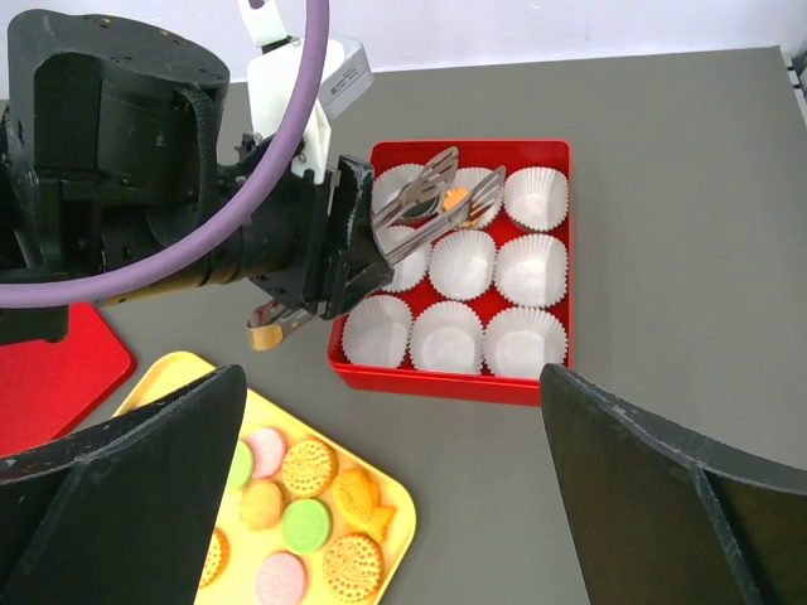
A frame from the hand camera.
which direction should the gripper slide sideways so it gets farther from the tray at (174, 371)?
right
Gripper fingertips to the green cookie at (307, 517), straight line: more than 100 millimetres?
Yes.
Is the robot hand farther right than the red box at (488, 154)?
No.
